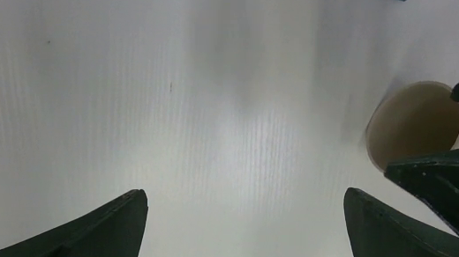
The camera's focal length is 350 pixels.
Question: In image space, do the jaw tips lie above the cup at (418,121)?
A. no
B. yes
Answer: A. no

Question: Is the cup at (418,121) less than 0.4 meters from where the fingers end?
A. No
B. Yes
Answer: B. Yes

